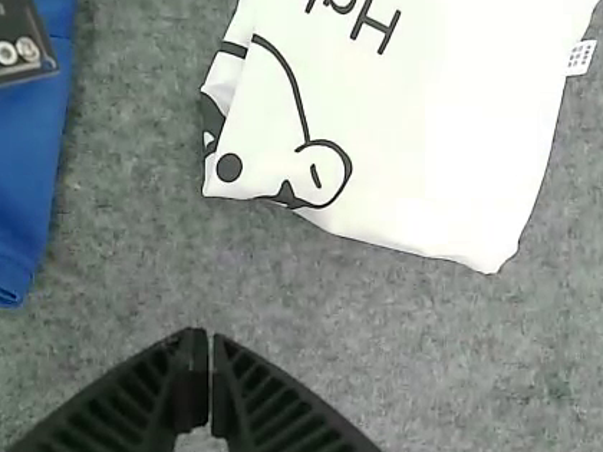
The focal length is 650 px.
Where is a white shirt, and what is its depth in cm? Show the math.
Position in the image: (412, 85)
Edges: (237, 4), (560, 100)
Span in pixels = √((560 - 237)² + (100 - 4)²) = 337 px
Actual span ≈ 14.0 cm
Depth = focal length · actual span / span in pixels = 650 · 14.0 / 337 = 27.0 cm
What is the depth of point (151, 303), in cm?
26.9
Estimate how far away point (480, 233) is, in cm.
27.1
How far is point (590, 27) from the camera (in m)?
0.31
